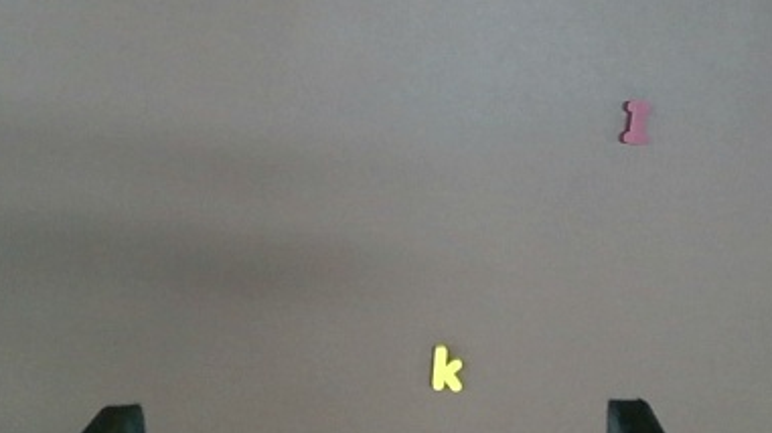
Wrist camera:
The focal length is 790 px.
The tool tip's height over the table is 410 millimetres.
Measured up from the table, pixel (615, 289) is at 0 millimetres.
